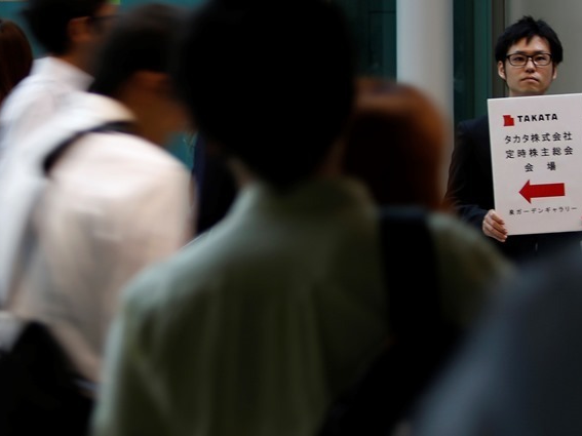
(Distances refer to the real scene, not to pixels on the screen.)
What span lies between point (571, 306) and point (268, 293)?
1.35 m

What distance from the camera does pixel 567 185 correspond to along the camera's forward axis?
34.8 ft

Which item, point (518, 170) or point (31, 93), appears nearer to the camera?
point (31, 93)

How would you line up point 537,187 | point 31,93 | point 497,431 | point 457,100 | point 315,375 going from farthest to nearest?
point 457,100, point 537,187, point 31,93, point 315,375, point 497,431

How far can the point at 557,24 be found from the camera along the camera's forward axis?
17328 millimetres

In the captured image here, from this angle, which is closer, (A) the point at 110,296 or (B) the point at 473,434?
(B) the point at 473,434

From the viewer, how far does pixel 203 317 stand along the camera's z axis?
2.87 m

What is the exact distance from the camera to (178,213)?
4508mm

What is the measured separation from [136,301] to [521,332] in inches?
57.4

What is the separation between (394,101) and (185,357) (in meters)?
0.59

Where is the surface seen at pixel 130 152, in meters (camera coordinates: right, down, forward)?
(-0.31, -0.13, 4.57)

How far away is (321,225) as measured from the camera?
9.58 ft

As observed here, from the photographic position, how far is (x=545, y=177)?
421 inches

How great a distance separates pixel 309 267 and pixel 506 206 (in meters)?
7.62

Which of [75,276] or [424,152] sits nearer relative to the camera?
[424,152]

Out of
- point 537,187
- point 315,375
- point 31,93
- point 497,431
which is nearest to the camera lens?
point 497,431

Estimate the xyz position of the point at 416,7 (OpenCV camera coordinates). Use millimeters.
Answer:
(843, -1416, 16109)

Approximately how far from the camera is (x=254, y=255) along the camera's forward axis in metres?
2.88

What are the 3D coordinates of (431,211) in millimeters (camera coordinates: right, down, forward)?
(187, -8, 3182)

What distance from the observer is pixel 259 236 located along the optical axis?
9.61ft

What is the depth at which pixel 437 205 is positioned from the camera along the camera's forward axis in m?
3.25

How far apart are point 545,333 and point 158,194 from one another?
9.79 ft

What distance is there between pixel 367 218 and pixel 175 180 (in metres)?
1.63
